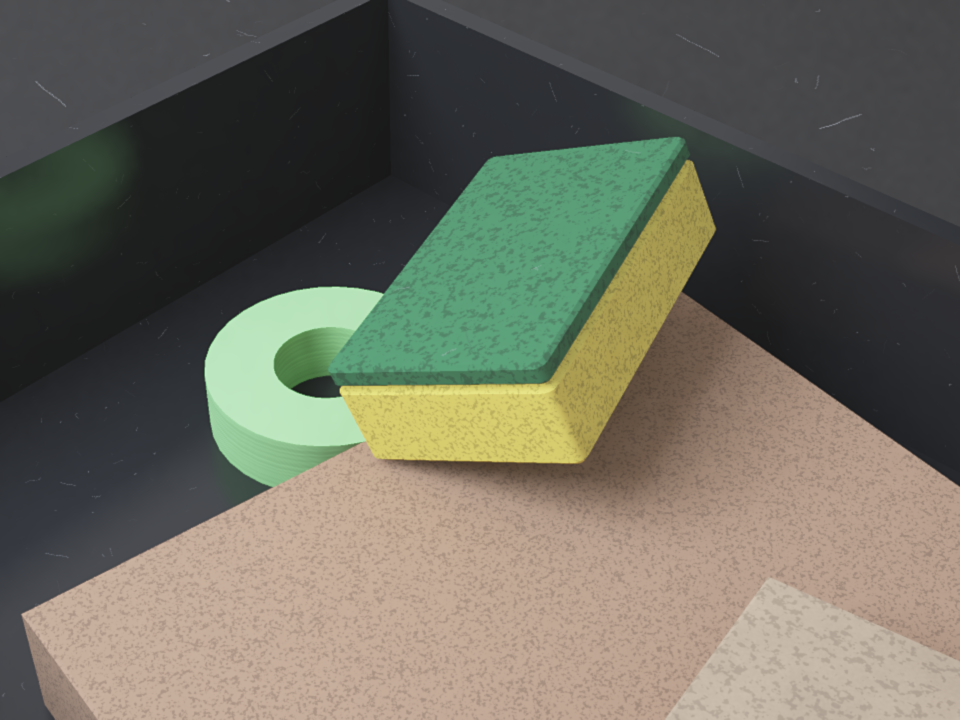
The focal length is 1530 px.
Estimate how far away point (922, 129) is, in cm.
59.1
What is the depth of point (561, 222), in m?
0.389
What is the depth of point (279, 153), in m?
0.501
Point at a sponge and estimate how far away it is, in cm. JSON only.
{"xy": [528, 306], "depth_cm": 36.2}
